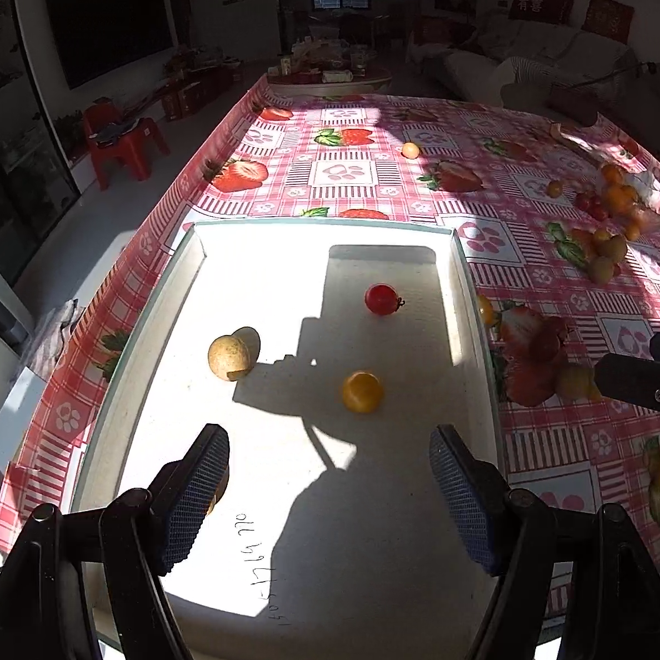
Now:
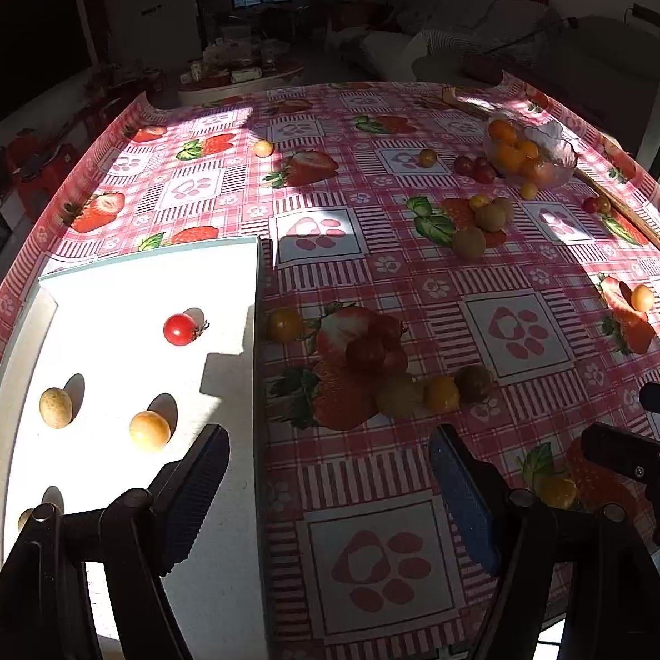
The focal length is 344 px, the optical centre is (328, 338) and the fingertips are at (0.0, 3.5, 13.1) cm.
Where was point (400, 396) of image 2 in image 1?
[572, 384]
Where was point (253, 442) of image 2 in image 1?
[492, 413]
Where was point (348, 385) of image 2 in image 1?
[526, 370]
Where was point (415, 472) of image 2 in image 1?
[579, 446]
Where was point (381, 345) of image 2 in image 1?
[558, 342]
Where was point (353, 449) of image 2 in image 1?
[537, 423]
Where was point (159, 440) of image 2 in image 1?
[374, 403]
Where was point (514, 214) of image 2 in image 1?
[624, 251]
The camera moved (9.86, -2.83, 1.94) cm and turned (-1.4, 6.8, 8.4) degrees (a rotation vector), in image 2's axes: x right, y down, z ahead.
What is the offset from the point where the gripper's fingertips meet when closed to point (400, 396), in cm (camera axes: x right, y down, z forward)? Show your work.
Match in image 1: (572, 384)
Lens distortion: too large to triangulate
Estimated depth ≈ 16.7 cm
Right of the camera = (x - centre x) · depth / focal length = (400 - 328) · 16.7 / 344 = 3.5 cm
Down from the camera = (y - centre y) · depth / focal length = (396 - 338) · 16.7 / 344 = 2.8 cm
Offset = (right, down, depth) - fingertips = (3.5, 2.8, 16.7) - (0.0, 3.5, 13.1) = (3.5, -0.7, 3.6) cm
Between the fingers? no
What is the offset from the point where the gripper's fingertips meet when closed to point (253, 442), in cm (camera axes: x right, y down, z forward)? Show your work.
Match in image 1: (492, 413)
Lens distortion: too large to triangulate
Estimated depth ≈ 14.2 cm
Right of the camera ≈ -3.3 cm
Down from the camera ≈ 4.5 cm
Offset = (right, down, depth) - fingertips = (-3.3, 4.5, 14.2) - (0.0, 3.5, 13.1) = (-3.3, 1.0, 1.1) cm
Between the fingers? maybe
